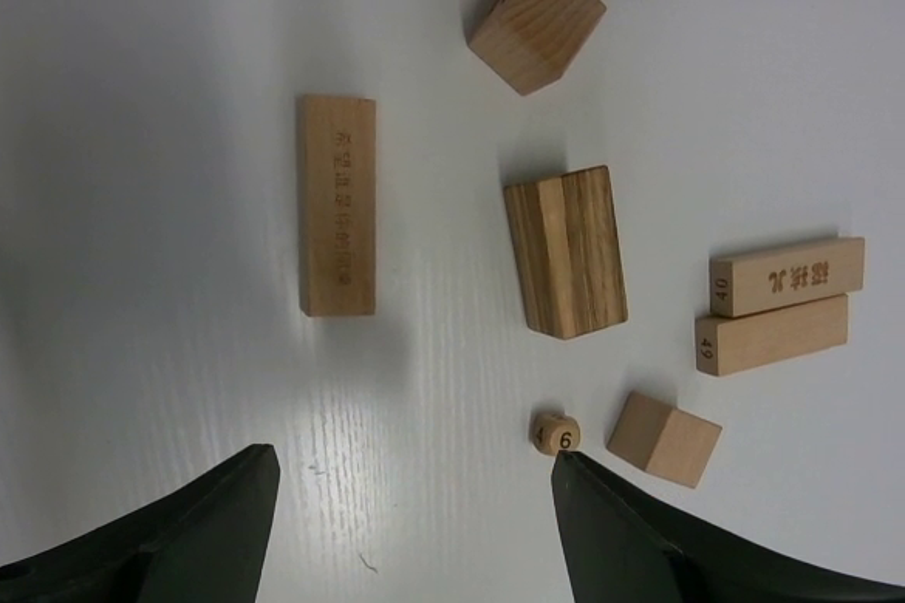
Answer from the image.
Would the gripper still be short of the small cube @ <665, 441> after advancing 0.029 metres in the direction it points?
yep
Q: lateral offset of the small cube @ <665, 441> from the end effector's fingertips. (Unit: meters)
0.105 metres to the right
